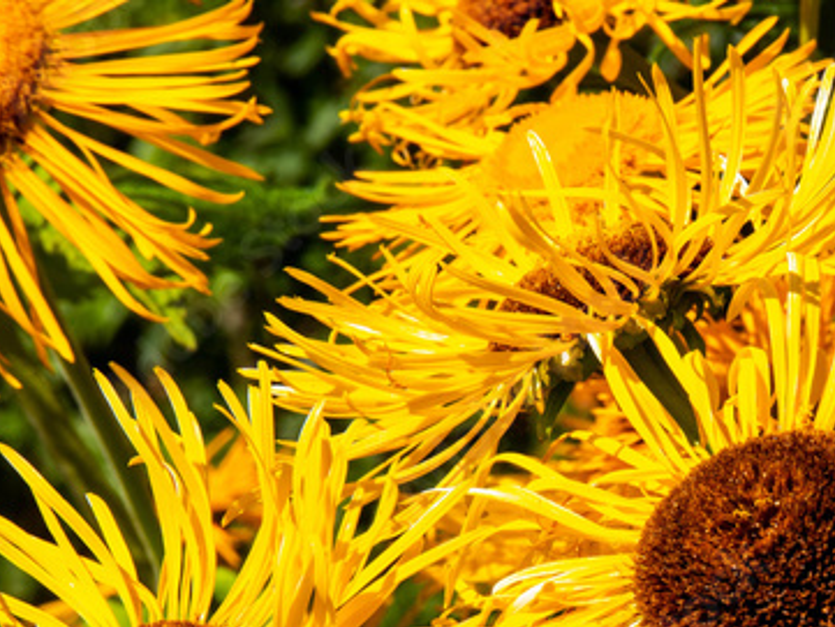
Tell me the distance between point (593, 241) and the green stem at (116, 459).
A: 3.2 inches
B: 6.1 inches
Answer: A
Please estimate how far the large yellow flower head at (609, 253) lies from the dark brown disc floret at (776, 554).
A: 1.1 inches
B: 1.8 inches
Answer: B
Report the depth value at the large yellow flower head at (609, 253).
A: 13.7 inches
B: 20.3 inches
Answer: A
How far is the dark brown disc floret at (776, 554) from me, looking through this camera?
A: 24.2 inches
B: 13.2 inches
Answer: B
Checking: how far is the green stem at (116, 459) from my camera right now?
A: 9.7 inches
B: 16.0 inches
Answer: B
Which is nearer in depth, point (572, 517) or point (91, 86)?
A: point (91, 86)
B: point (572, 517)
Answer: B
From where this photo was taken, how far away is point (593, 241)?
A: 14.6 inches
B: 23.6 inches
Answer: A
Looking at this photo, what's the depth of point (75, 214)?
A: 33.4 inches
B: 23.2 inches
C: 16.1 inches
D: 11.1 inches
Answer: C
